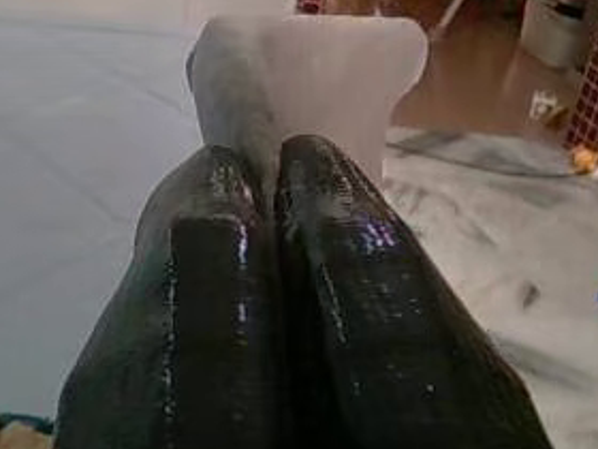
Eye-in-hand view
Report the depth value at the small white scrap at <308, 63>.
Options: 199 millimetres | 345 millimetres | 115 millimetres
115 millimetres
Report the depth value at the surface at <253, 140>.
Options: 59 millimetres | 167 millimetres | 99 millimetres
99 millimetres
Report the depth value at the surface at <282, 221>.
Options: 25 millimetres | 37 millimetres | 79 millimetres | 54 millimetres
79 millimetres
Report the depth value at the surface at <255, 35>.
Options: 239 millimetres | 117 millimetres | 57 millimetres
117 millimetres
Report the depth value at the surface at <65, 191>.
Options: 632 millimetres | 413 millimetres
413 millimetres
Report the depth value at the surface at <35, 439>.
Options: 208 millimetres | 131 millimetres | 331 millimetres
208 millimetres
